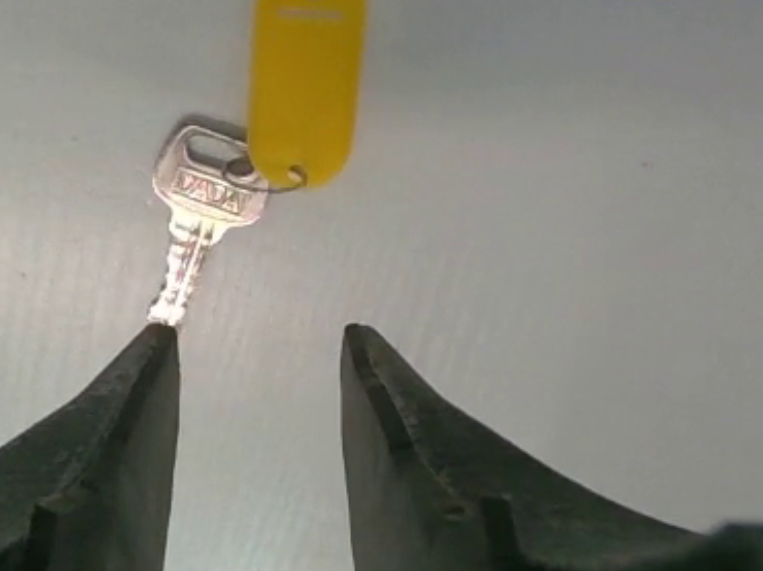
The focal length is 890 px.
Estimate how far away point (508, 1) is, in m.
0.179
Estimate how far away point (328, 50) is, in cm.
18.1
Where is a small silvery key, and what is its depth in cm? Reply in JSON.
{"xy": [203, 165], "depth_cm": 19.2}
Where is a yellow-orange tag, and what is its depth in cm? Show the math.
Location: (306, 62)
Edge pixels: (251, 61), (358, 70)
Span in pixels = sqrt((358 - 251)^2 + (70 - 61)^2) = 107 px
True span ≈ 2.2 cm
Distance from the camera = focal length * true span / span in pixels = 890 * 2.2 / 107 = 18.3 cm
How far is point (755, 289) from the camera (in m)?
0.210
